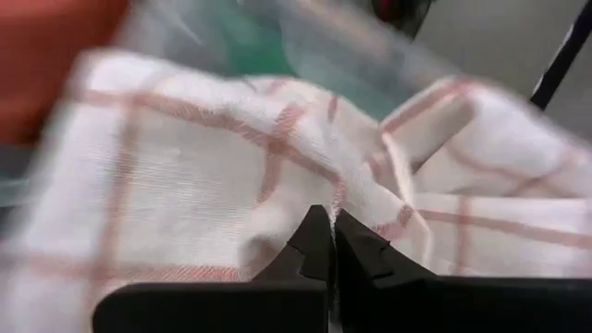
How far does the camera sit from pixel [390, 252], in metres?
0.071 m.
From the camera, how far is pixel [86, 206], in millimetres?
135 mm.
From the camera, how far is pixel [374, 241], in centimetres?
7.7 cm.
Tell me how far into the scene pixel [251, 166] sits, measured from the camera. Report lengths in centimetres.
14.5 cm.
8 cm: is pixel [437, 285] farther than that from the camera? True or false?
False.
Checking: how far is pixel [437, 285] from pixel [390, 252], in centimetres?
3.3 cm.
